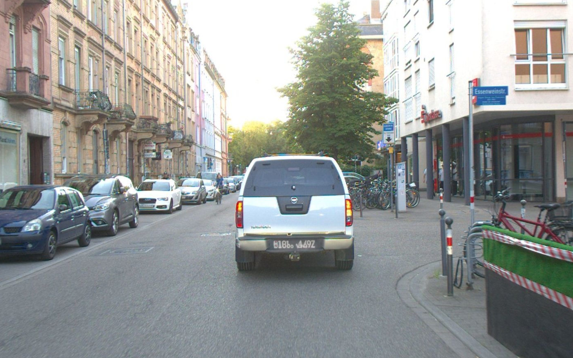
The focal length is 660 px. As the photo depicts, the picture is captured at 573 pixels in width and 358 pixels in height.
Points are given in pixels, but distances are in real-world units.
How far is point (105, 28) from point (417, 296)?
3178 cm

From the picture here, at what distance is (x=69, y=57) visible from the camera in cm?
2989

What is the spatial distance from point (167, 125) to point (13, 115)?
26.9m

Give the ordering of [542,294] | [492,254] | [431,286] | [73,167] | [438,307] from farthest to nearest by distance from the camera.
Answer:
[73,167]
[431,286]
[438,307]
[492,254]
[542,294]

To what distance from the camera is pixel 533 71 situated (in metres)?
22.4

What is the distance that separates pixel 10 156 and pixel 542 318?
22.1 m

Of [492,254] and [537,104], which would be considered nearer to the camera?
[492,254]

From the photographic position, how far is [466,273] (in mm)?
8879

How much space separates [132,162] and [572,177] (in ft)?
91.9

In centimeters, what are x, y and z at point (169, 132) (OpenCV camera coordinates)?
(-881, -334, 5029)

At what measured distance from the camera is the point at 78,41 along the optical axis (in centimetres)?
3127

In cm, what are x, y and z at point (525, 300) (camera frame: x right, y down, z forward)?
(204, 99, 561)

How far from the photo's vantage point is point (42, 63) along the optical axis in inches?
1047

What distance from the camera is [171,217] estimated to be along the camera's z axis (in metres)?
26.2

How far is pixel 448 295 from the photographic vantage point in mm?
8147

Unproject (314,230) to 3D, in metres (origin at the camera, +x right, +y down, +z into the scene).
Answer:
(0.41, 0.70, 9.42)

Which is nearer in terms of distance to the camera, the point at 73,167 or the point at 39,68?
the point at 39,68

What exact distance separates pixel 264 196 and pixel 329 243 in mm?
1138

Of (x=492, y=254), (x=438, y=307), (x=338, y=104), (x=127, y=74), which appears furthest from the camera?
(x=338, y=104)

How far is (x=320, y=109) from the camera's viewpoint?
145 feet

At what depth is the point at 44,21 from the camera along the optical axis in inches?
1049

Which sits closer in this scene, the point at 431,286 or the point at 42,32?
the point at 431,286

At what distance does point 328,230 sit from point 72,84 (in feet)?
77.7
